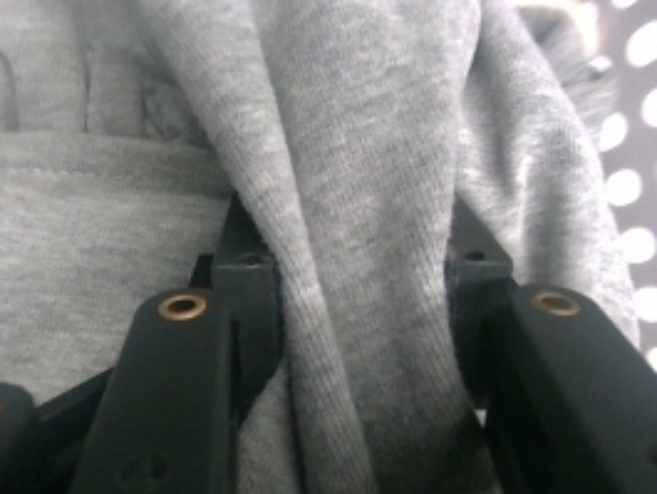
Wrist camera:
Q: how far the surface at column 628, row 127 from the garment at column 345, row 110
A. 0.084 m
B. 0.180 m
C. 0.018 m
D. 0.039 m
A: A.
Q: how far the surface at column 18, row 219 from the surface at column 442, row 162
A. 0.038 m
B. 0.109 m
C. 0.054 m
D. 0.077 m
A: D.
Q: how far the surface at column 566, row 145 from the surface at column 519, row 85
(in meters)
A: 0.014 m
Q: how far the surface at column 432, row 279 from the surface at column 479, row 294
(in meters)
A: 0.008 m
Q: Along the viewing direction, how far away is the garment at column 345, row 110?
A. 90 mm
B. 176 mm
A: A.
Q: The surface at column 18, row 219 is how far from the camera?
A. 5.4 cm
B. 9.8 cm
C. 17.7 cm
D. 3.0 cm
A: B.
